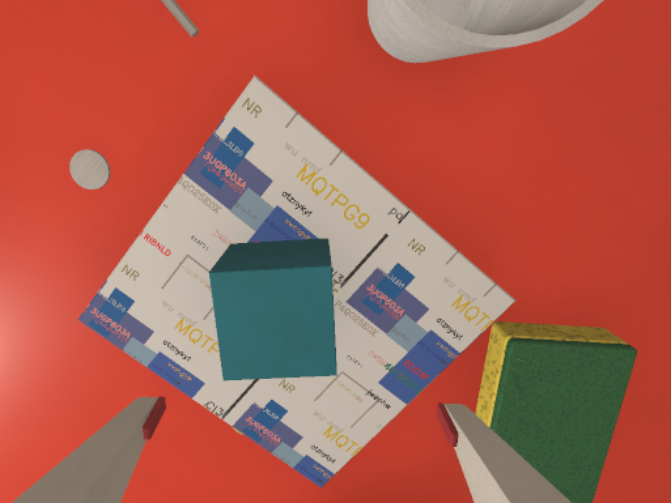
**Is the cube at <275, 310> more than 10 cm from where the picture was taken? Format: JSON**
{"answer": true}

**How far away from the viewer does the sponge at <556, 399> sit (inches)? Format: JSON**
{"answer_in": 9.7}

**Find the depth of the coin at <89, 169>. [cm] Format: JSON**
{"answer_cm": 23.1}

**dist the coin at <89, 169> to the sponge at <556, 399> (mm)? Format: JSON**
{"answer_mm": 281}

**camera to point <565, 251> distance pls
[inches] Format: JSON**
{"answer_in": 10.1}

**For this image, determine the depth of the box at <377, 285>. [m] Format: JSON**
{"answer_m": 0.223}

